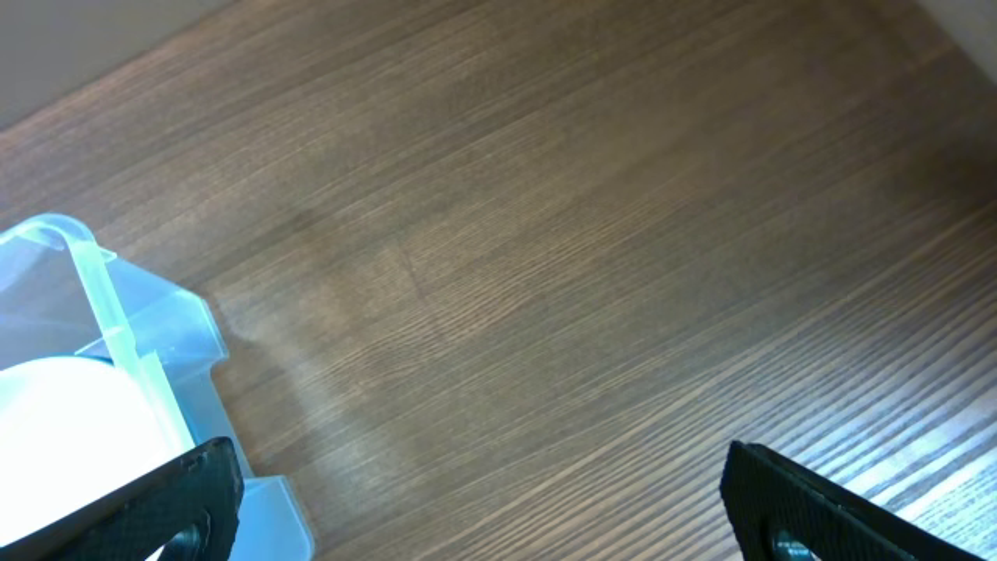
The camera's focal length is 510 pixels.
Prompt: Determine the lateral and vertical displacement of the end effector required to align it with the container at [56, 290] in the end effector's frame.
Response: 29.5 centimeters left and 7.6 centimeters down

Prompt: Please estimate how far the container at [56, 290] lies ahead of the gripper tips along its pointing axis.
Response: 22.8 centimeters

